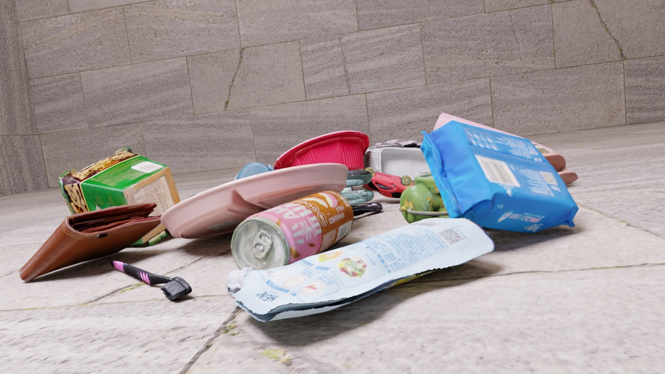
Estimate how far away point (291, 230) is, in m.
0.42
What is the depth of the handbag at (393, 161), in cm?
96.2
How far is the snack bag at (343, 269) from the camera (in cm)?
34.9
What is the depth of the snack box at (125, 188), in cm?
65.1
